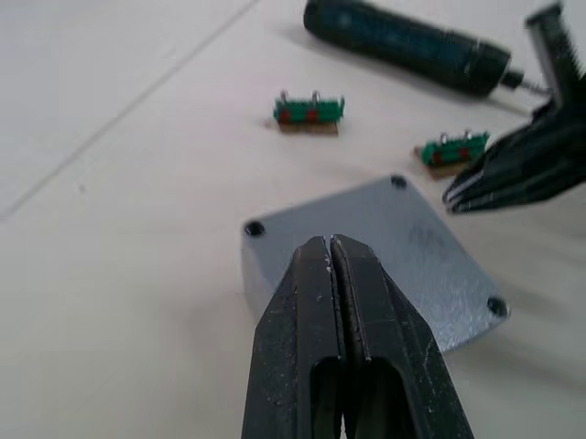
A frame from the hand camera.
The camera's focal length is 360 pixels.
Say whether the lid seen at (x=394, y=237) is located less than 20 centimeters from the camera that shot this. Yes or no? yes
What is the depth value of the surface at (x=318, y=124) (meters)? 0.247 meters
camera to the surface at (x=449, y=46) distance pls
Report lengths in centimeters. 26.5 centimeters
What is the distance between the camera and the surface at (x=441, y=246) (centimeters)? 14.1 centimeters
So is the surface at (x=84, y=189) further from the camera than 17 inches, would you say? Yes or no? no
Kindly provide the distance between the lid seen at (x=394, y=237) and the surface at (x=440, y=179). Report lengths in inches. 4.6 inches
